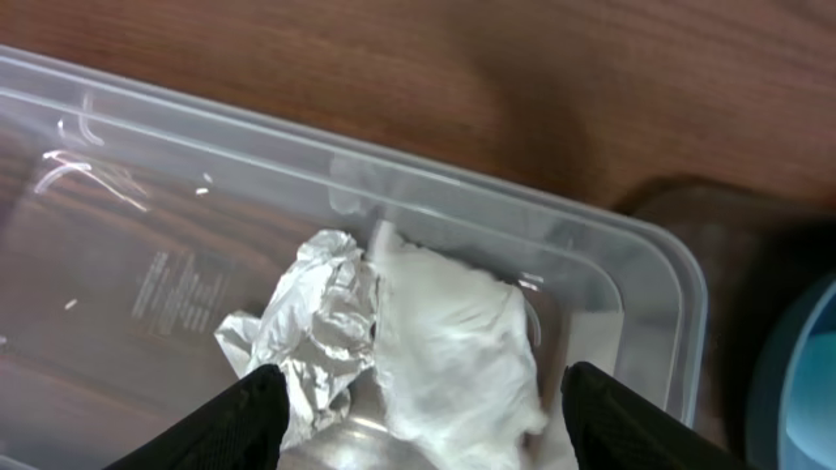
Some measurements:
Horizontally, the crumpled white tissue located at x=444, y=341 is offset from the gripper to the right.
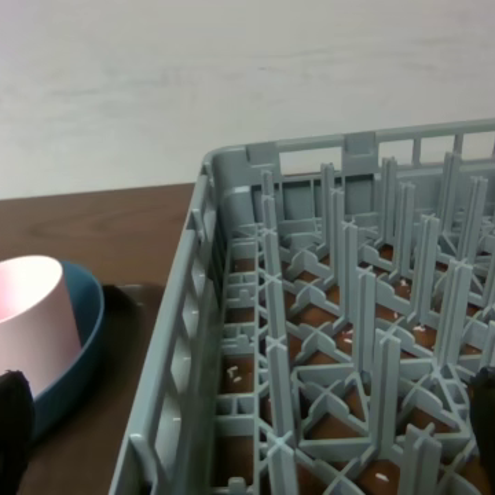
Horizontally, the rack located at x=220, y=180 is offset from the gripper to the left.
